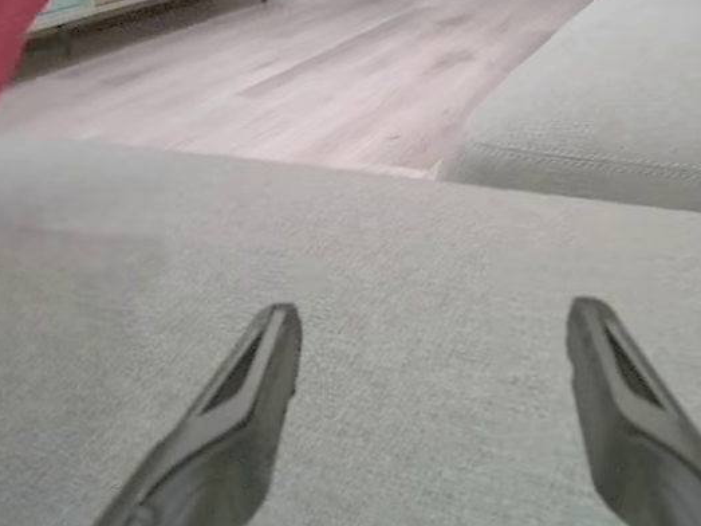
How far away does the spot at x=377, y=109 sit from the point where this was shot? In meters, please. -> 1.656 meters
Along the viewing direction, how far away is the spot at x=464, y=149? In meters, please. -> 0.571 meters
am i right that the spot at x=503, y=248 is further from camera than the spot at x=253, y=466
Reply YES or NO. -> YES
